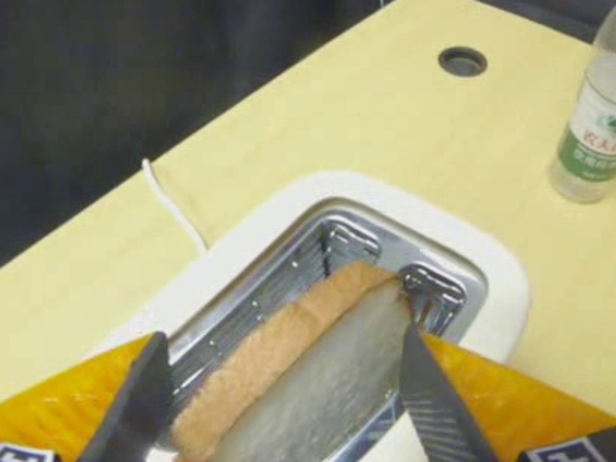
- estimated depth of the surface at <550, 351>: 303 millimetres
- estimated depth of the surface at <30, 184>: 564 millimetres
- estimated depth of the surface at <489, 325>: 154 millimetres
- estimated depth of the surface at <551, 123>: 423 millimetres
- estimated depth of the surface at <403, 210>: 184 millimetres
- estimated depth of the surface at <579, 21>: 518 millimetres
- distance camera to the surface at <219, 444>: 105 millimetres
